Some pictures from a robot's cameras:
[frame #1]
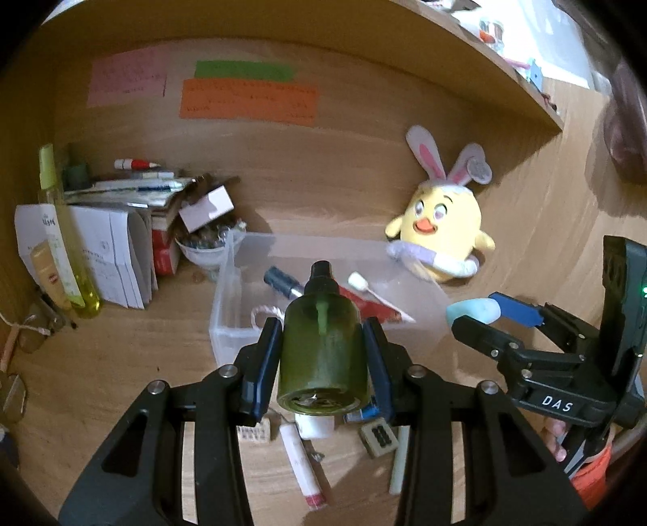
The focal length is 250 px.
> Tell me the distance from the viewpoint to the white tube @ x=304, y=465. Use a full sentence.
Along the camera's viewing axis, the white tube @ x=304, y=465 is 15.1 centimeters out.
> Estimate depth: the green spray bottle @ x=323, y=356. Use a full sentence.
The green spray bottle @ x=323, y=356 sits 9.2 centimeters from the camera.
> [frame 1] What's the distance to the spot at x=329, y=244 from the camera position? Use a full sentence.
The spot at x=329, y=244 lies at roughly 33.8 centimeters from the camera.
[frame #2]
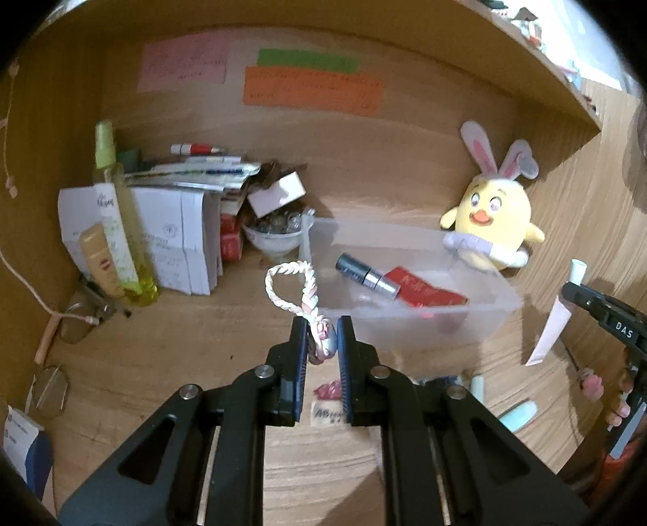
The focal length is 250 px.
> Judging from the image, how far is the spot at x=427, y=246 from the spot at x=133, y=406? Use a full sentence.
As the crow flies, the spot at x=427, y=246 to the spot at x=133, y=406 is 42.4 centimeters.
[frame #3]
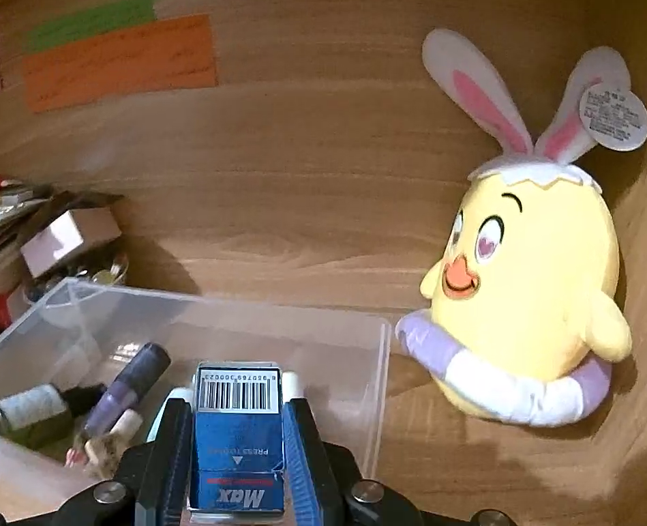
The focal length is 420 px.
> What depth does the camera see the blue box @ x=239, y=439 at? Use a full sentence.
In this image, the depth of the blue box @ x=239, y=439 is roughly 11.1 centimeters.
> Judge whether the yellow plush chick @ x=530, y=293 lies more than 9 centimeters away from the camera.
yes
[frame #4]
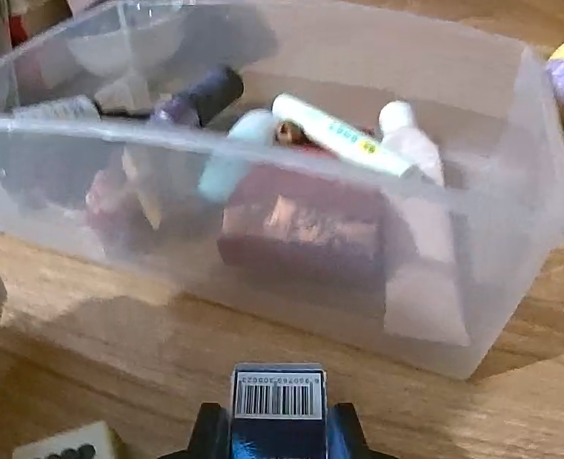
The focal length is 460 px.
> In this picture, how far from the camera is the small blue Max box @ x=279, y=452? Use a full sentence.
The depth at the small blue Max box @ x=279, y=452 is 10.8 centimeters.
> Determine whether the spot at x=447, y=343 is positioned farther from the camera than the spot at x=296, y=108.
no
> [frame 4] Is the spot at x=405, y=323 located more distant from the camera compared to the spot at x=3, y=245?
no
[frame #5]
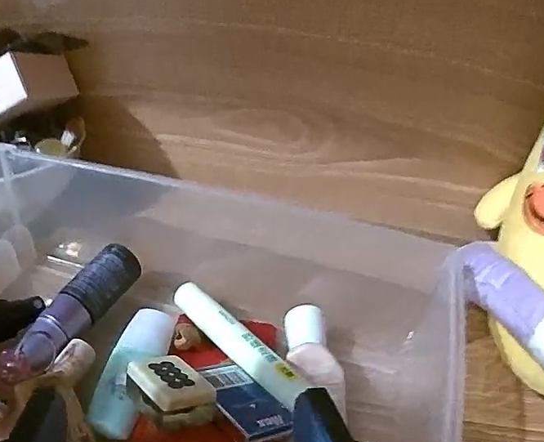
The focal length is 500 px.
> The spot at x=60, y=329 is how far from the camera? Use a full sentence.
The camera is separated from the spot at x=60, y=329 by 22.3 centimeters.
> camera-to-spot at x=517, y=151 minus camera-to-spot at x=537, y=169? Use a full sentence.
The depth offset of the spot at x=517, y=151 relative to the spot at x=537, y=169 is 7.3 centimeters.
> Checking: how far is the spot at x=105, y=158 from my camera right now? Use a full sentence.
Along the camera's viewing axis, the spot at x=105, y=158 is 37.2 centimeters out.
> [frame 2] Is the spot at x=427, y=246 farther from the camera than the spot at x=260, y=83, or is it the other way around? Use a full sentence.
Between the spot at x=427, y=246 and the spot at x=260, y=83, the object deeper in the scene is the spot at x=427, y=246.
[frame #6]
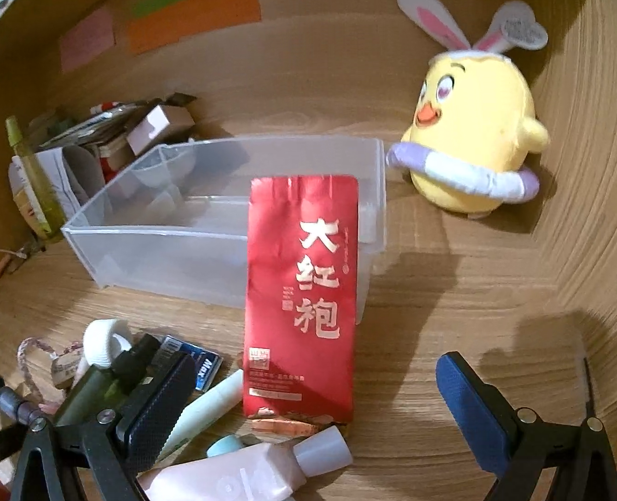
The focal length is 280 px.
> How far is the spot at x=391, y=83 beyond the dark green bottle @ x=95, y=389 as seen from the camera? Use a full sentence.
The range offset of the spot at x=391, y=83 beyond the dark green bottle @ x=95, y=389 is 19.2 centimeters.
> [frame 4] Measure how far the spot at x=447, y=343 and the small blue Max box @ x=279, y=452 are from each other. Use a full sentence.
The estimated distance from the small blue Max box @ x=279, y=452 to the spot at x=447, y=343 is 6.2 centimeters.
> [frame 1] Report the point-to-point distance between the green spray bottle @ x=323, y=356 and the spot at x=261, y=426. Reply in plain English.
Straight-line distance, the green spray bottle @ x=323, y=356 to the spot at x=261, y=426: 13.8 centimeters.
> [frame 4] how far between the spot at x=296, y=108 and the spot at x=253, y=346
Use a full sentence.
As the crow flies, the spot at x=296, y=108 to the spot at x=253, y=346 is 14.2 centimeters.
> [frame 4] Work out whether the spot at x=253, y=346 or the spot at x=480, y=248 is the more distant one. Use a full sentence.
Of the spot at x=253, y=346 and the spot at x=480, y=248, the camera is farther from the spot at x=253, y=346.
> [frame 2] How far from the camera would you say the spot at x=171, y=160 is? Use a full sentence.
From where the picture was taken, the spot at x=171, y=160 is about 30.6 centimeters away.
